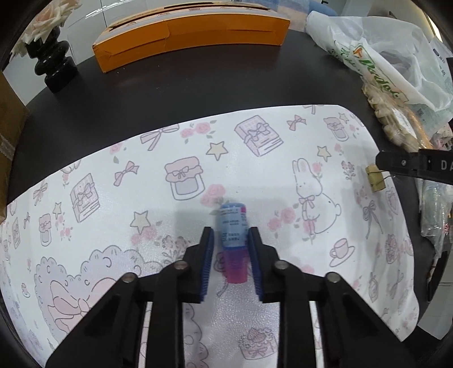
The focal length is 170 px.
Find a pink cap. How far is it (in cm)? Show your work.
Position in the image: (236, 268)
Endpoints: (225, 266), (247, 265)
Apparent size = √((247 - 225)² + (266 - 265)²) = 22 px
Actual size ≈ 1.5 cm
Distance from the camera = focal length × actual size / apparent size = 170 × 1.5 / 22 = 11.6 cm
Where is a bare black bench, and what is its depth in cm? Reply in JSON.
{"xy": [170, 93], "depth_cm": 16.2}
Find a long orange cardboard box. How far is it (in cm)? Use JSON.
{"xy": [192, 42], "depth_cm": 19.2}
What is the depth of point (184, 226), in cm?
12.1
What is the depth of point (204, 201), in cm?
12.9
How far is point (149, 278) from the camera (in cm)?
7.2
